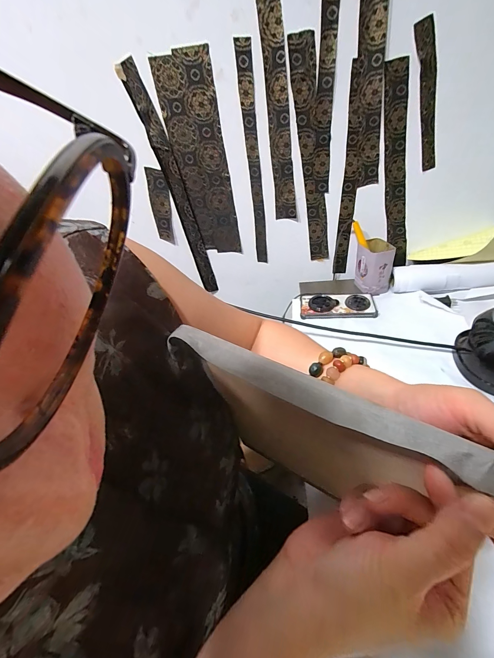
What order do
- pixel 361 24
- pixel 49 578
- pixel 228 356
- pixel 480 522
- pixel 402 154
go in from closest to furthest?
pixel 480 522
pixel 49 578
pixel 228 356
pixel 361 24
pixel 402 154

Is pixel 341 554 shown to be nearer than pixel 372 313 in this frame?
Yes

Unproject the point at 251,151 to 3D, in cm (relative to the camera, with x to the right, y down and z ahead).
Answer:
(1.2, -38.5, 60.5)

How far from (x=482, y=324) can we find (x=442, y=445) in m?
0.462

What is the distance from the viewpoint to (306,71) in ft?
1.652

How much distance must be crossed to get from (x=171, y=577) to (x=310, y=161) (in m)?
0.682

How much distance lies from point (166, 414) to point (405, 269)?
641mm

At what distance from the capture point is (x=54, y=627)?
6.94 inches

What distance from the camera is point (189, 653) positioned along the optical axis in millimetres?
246

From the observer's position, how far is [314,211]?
674mm

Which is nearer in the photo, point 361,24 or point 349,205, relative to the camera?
point 361,24

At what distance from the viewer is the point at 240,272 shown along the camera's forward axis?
2.616ft

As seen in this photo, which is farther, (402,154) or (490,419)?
(402,154)

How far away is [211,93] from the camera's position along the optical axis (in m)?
0.546

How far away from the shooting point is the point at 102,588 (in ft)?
0.648

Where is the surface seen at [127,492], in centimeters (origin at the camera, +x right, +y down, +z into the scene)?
(-7.8, 10.7, 21.5)

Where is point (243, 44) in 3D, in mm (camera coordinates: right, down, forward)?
(-5, -516, 492)

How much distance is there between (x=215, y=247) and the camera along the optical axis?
2.505ft

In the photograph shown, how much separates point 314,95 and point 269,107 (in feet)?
0.298

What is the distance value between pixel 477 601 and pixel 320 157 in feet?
2.319

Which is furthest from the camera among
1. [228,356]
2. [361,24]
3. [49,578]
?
[361,24]

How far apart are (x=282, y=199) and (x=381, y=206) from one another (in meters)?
0.234

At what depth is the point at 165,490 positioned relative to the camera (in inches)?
9.67
